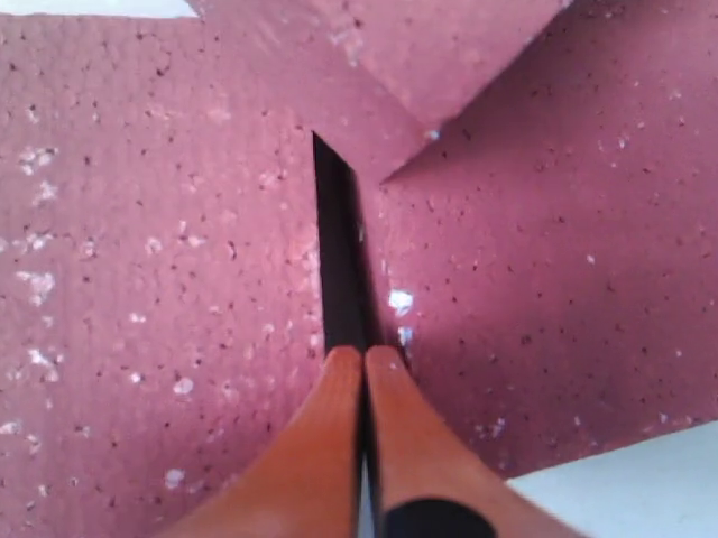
(1) In the wrist cam view, is the tilted brick @ 427,46 up or down from where the gripper points, and by how much in inches? Answer in a sentence.
Solution: You need 2.8 inches up.
(2) What left-right and up-down translation of the end effector aligns it with the skewed brick @ 146,279, leaving depth alone in inches? Answer in a sentence.
Solution: Adjust 1.8 inches left and 1.0 inches up.
(3) In the left-right direction, how far is the tilted brick @ 427,46 from the fingers in inches? Tell me briefly.
Solution: Around 0.4 inches right.
